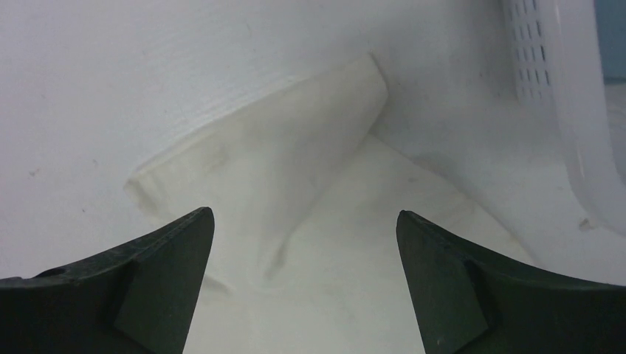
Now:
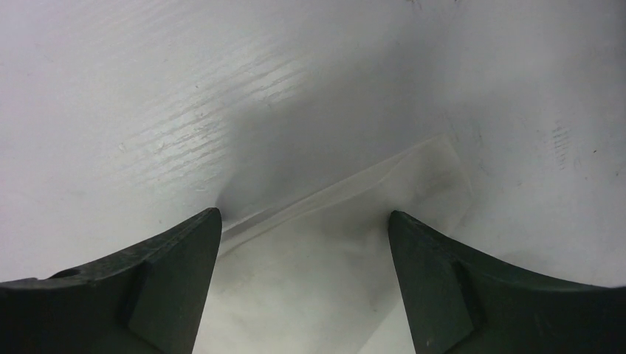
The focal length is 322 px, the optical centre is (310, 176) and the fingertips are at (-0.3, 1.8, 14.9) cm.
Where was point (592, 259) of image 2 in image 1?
[487, 164]
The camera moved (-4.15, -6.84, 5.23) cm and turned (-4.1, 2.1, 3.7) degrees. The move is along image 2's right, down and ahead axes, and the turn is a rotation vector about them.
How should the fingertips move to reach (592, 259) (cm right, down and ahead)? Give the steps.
In image 1: (487, 164)
Lens distortion: small
Corrected for the turn = (487, 164) rotated by (4.1, -2.1, -3.7) degrees = (471, 130)
Parallax in y = 130 - 259 = -129 px
Pixels from centre = 130 - 176 = -46 px
Depth = (focal length · move down - pixels from centre · move ahead) / parallax = (322 · (-6.84) - (-46) · 5.23) / (-129) = (-2202.48 - (-240.58)) / (-129) = -1961.9 / (-129) = 15.2 cm
Right of the camera ≈ 13.5 cm
Down from the camera ≈ 4.0 cm
From the fingertips = (right, down, depth) - fingertips = (13.5, 4.0, 15.2) - (-0.3, 1.8, 14.9) = (13.8, 2.2, 0.3) cm
Between the fingers? no
